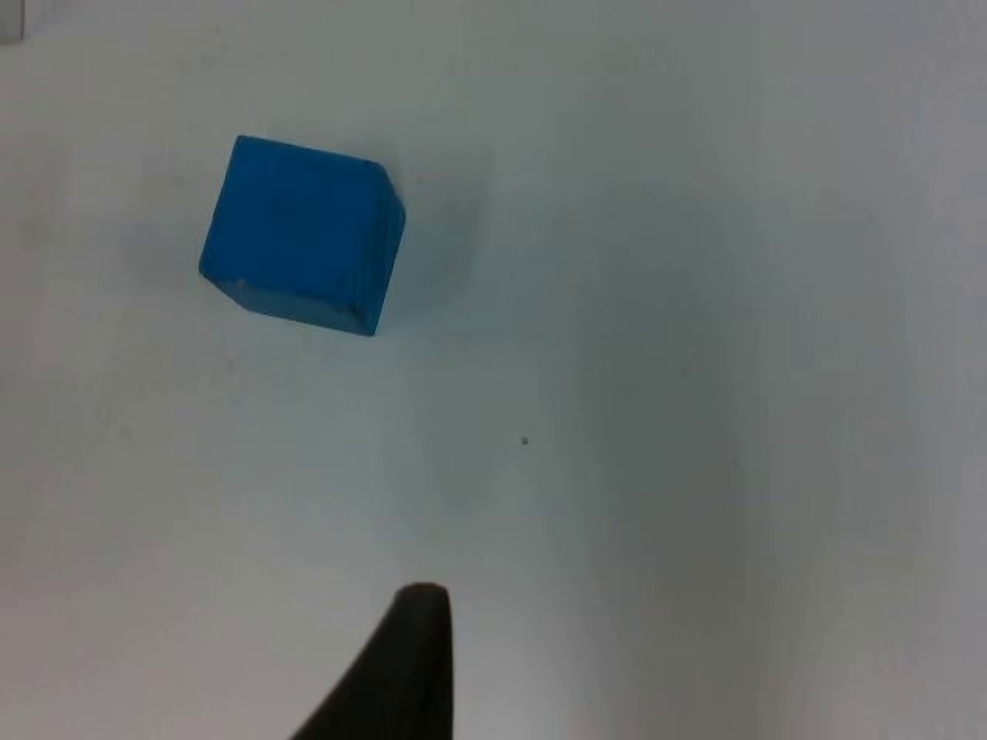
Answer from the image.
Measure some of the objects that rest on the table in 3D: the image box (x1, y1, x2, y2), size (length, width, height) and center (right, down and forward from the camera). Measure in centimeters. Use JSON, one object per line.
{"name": "blue cube", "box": [199, 136, 406, 336], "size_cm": [5.2, 5.1, 5.1], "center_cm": [-6.3, -4.3, 33.1]}

